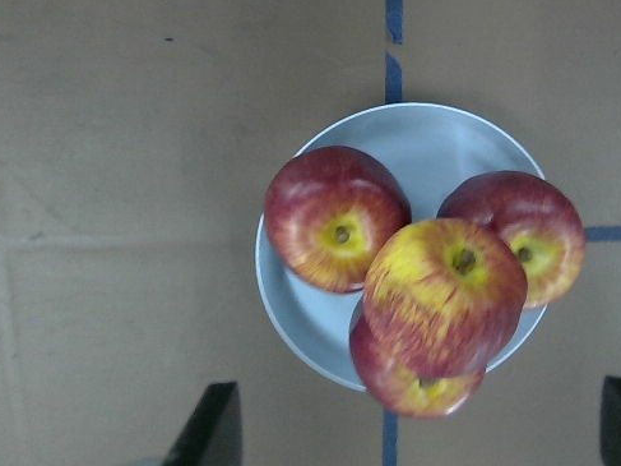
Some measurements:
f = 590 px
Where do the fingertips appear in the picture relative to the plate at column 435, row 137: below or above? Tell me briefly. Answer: The fingertips appear below the plate at column 435, row 137 in the picture.
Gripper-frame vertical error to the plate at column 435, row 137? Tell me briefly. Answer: Shift 64 mm up.
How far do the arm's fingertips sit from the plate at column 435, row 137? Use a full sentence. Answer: The separation between the fingertips and the plate at column 435, row 137 measures 206 mm.
